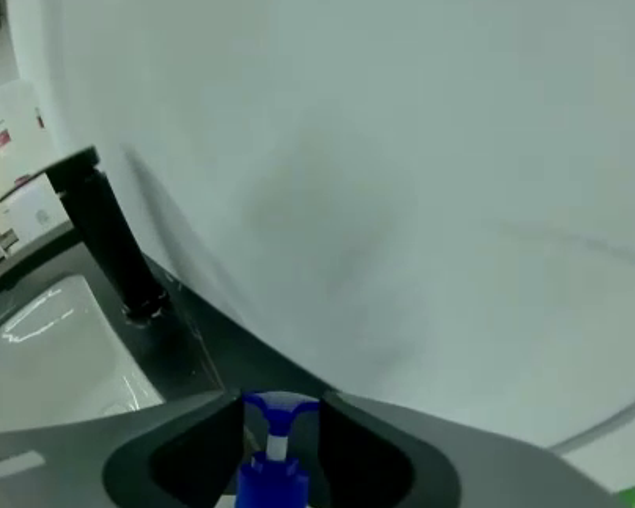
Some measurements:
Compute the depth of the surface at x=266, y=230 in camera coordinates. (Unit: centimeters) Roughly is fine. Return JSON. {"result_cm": 14}
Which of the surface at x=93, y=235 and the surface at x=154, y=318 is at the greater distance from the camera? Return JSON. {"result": "surface at x=154, y=318"}
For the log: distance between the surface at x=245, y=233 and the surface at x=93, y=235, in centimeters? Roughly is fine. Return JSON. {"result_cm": 17}
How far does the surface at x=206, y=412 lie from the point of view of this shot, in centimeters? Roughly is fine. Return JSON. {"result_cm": 7}
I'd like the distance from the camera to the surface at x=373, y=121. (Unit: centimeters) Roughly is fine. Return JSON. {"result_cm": 8}
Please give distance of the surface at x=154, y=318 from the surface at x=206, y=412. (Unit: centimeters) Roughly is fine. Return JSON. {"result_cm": 23}
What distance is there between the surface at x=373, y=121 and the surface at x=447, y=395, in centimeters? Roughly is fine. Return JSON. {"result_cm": 15}
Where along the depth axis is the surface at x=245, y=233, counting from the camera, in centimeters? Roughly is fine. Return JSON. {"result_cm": 15}
